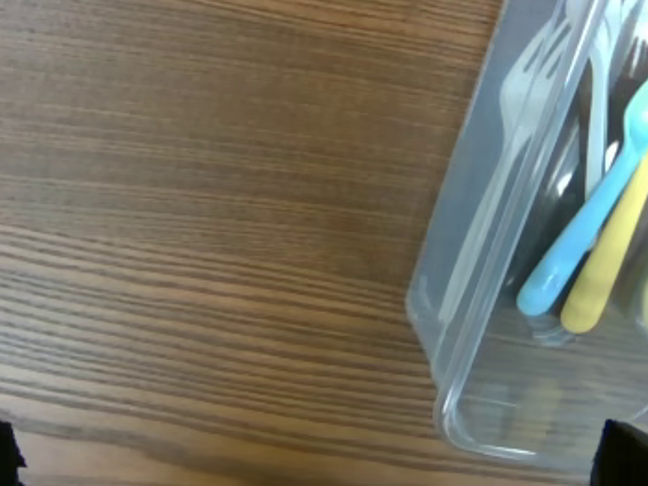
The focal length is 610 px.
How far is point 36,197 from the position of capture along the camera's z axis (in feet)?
0.962

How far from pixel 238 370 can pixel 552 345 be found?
184 millimetres

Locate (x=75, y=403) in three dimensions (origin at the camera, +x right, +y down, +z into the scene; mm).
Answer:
(-139, 90, 332)

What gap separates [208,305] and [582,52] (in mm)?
232

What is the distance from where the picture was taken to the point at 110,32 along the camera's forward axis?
0.898 feet

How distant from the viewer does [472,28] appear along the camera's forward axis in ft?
0.964

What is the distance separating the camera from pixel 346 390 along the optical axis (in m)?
0.351

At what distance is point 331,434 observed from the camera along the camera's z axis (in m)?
0.360

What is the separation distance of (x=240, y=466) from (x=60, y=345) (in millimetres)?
127

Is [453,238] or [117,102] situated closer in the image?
[117,102]

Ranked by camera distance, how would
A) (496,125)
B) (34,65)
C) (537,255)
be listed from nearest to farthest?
(34,65) → (496,125) → (537,255)

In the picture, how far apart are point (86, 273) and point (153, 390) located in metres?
0.077

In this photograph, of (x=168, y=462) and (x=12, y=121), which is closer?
(x=12, y=121)

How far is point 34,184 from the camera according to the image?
0.291m

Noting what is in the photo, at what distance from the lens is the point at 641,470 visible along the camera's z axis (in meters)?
0.083

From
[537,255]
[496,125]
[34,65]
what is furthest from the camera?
[537,255]

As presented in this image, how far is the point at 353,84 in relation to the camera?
29.6 cm

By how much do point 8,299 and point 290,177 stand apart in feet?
0.525

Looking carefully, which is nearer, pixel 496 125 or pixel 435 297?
pixel 496 125

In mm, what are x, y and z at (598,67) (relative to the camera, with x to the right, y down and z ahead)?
(139, -89, 307)

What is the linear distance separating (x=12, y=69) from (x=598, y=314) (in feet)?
1.102

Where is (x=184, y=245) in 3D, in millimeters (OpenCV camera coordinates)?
(-72, 1, 311)

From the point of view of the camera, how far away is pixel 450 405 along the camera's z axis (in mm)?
364
